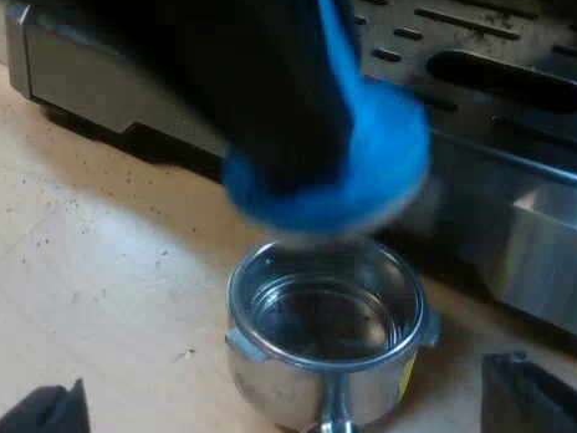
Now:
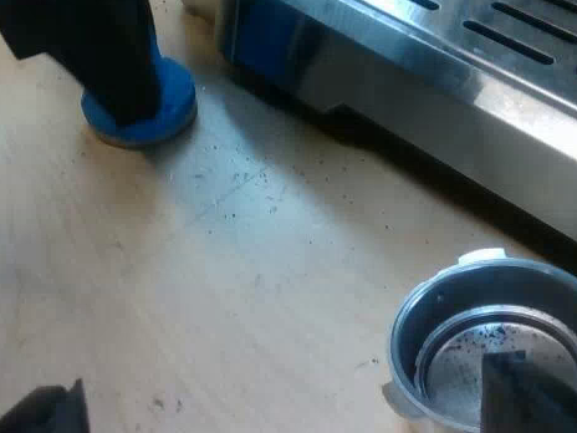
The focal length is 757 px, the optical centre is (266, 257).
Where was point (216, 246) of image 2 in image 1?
[32, 273]
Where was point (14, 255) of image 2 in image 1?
out of view
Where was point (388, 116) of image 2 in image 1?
[177, 127]
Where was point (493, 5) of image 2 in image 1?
hidden
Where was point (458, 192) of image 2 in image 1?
hidden
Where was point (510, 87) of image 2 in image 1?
hidden
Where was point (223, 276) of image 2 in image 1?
[40, 299]
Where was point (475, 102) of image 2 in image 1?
hidden
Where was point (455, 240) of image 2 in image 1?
[257, 232]
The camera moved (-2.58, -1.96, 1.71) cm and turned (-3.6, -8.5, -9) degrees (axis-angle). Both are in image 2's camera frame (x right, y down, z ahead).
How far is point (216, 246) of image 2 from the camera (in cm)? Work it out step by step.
Match in image 1: (32, 273)
Lens distortion: small
With the camera's turn undone = (32, 273) rotated by (3.6, 8.5, 9) degrees = (154, 199)
Disparity in x = 154 - 216 = -62 px
Pixels from centre = 154 - 266 = -112 px
Depth = (focal length × move right - pixels from centre × move ahead) / disparity = (757 × (-2.58) - (-112) × 1.71) / (-62) = (-1953.06 - (-191.52)) / (-62) = -1761.54 / (-62) = 28.4 cm
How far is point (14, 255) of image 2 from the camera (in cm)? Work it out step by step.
Match in image 1: out of view, so can't triangulate
Depth ≈ 29.3 cm
